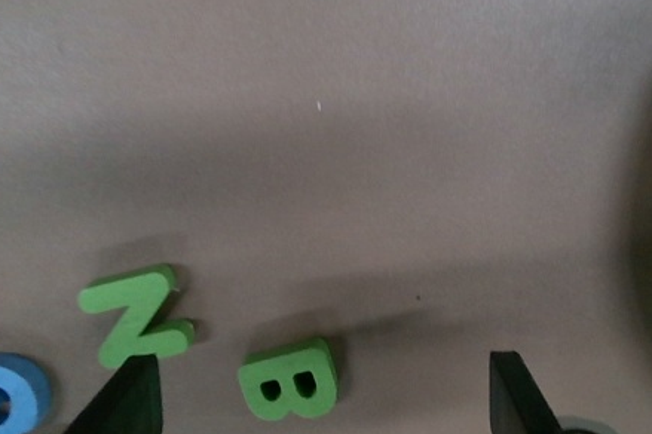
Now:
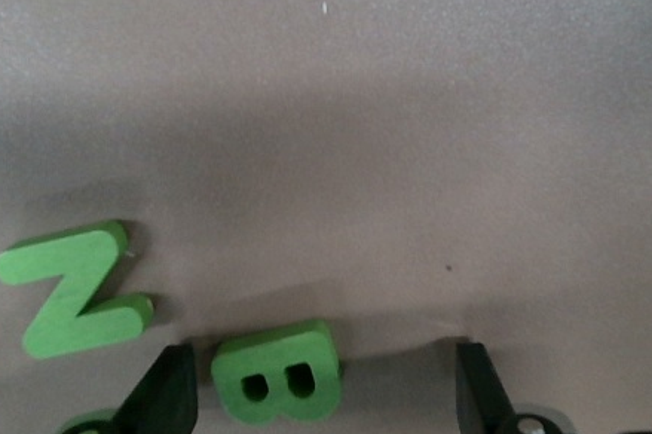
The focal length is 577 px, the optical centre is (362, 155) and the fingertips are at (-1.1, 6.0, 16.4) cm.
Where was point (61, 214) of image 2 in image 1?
[126, 260]
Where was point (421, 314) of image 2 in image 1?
[399, 331]
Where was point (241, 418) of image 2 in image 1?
[261, 414]
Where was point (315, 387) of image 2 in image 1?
[317, 389]
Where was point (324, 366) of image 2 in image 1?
[323, 374]
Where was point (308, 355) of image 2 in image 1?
[311, 366]
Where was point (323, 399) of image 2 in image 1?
[323, 398]
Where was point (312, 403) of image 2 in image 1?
[315, 402]
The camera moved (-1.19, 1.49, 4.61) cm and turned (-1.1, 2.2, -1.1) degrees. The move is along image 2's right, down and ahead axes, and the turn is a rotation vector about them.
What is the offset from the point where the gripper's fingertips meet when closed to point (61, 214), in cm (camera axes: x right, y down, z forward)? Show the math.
In image 1: (126, 260)
Lens distortion: small
Without the rotation = (126, 260) rotated by (1.1, -2.2, 1.1) degrees = (99, 245)
Parallax in x = 99 − 61 = 38 px
Pixels from centre = 99 − 362 = -263 px
Depth = (focal length × move right − pixels from centre × move ahead) ÷ parallax = (577 × (-1.19) − (-263) × 4.61) ÷ 38 = (-686.63 − (-1212.43)) ÷ 38 = 525.8 ÷ 38 = 13.8 cm
Right of the camera = (x − centre x) × depth ÷ focal length = (61 − 362) × 13.8 ÷ 577 = -7.2 cm
Down from the camera = (y − centre y) × depth ÷ focal length = (214 − 155) × 13.8 ÷ 577 = 1.4 cm
From the fingertips = (right, down, depth) − fingertips = (-7.2, 1.4, 13.8) − (-1.1, 6.0, 16.4) = (-6.1, -4.6, -2.6) cm
Would the fingertips close on that exact spot? no
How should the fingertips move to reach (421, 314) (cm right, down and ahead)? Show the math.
In image 1: (399, 331)
Lens distortion: small
Without the rotation = (399, 331) rotated by (1.1, -2.2, 1.1) degrees = (373, 319)
Parallax in x = 373 − 421 = -48 px
Pixels from centre = 373 − 362 = 11 px
Depth = (focal length × move right − pixels from centre × move ahead) ÷ parallax = (577 × (-1.19) − 11 × 4.61) ÷ (-48) = (-686.63 − 50.71) ÷ (-48) = -737.34 ÷ (-48) = 15.4 cm
Right of the camera = (x − centre x) × depth ÷ focal length = (421 − 362) × 15.4 ÷ 577 = 1.6 cm
Down from the camera = (y − centre y) × depth ÷ focal length = (314 − 155) × 15.4 ÷ 577 = 4.2 cm
From the fingertips = (right, down, depth) − fingertips = (1.6, 4.2, 15.4) − (-1.1, 6.0, 16.4) = (2.7, -1.8, -1.0) cm
Would the fingertips close on that exact spot? maybe
